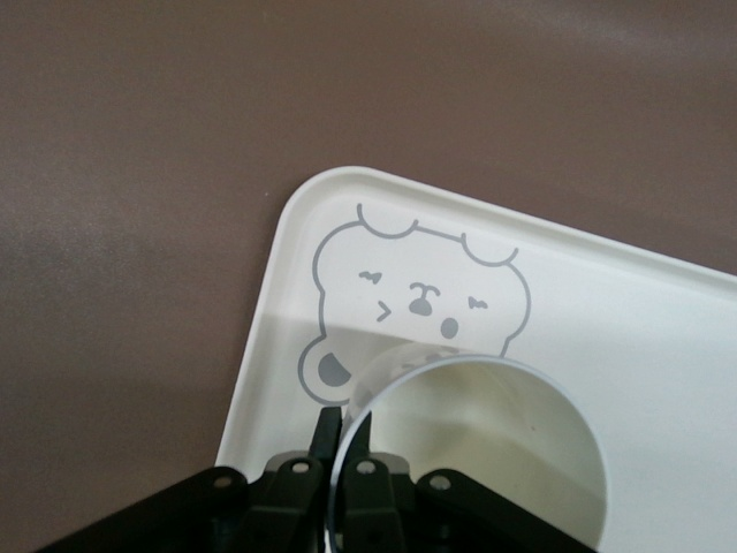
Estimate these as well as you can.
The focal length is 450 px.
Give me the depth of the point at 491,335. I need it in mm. 207 millimetres.
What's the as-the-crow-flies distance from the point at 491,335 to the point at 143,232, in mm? 161 millimetres.
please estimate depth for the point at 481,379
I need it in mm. 195 millimetres.
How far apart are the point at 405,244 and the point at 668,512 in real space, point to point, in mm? 185 millimetres.
